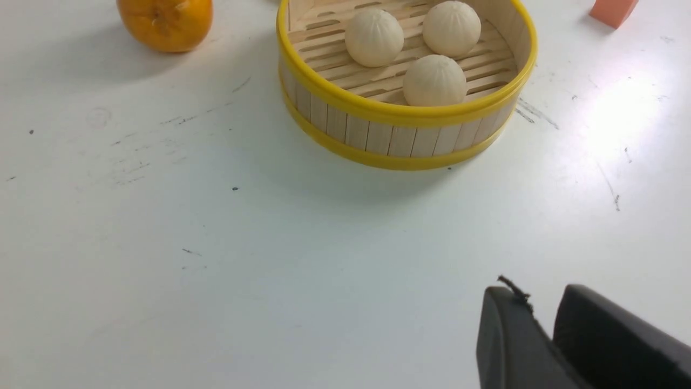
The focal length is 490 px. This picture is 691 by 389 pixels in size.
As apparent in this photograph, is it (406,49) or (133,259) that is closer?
(133,259)

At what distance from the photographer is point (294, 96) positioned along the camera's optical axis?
41.4 centimetres

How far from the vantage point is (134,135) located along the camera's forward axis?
412mm

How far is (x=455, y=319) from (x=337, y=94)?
0.185 m

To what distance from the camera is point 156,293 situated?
33.4 centimetres

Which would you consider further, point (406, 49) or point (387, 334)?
point (406, 49)

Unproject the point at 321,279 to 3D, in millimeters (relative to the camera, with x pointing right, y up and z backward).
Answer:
(-19, -56, -349)

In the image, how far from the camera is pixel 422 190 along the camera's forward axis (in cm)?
40.2

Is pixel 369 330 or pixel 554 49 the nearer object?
pixel 369 330

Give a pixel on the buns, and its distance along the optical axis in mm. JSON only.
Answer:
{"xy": [433, 80], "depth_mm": 381}

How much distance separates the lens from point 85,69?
1.483 ft

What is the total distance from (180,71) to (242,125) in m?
0.092

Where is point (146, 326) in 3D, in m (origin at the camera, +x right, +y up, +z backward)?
(-0.133, -0.083, -0.321)

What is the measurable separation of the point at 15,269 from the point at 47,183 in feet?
0.240

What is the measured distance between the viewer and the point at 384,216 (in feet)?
1.259

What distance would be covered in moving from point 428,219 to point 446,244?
25 mm

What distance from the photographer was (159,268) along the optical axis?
0.345 metres

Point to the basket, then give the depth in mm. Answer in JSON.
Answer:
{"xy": [405, 115], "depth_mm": 358}

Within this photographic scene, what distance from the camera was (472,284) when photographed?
355mm
